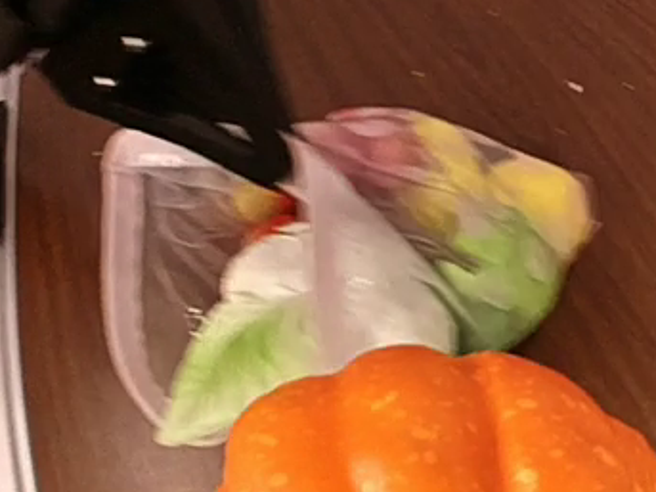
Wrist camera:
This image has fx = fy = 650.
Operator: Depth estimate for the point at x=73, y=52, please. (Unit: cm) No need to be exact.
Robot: approximately 18 cm
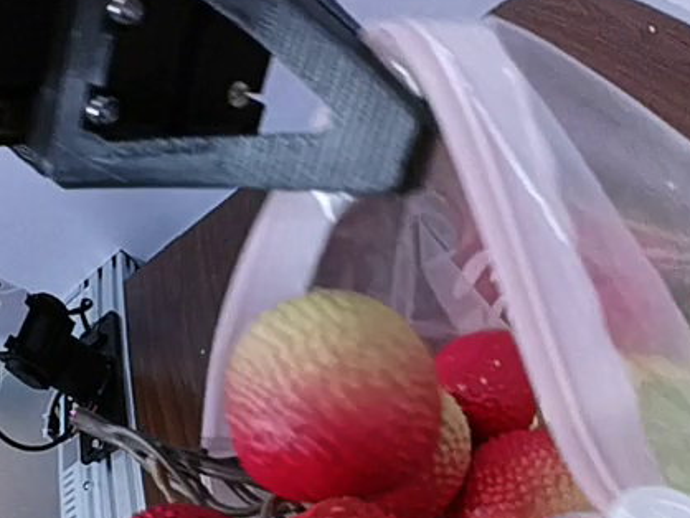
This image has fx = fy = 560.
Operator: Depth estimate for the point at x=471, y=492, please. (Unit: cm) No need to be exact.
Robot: approximately 10 cm
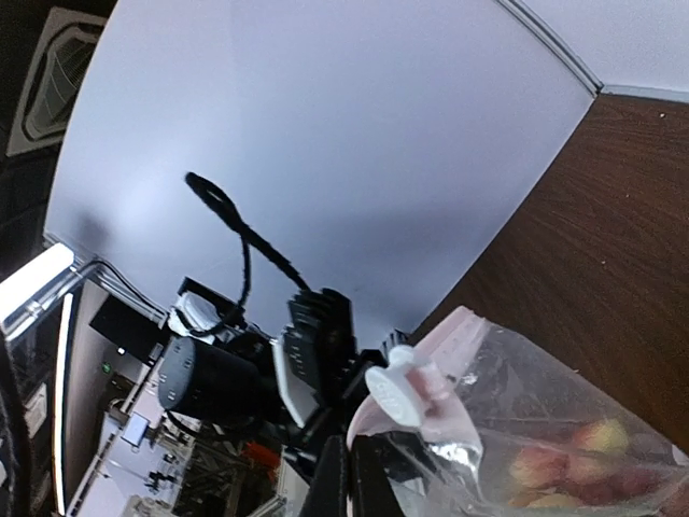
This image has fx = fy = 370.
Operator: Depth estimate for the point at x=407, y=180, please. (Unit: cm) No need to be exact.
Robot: approximately 70 cm
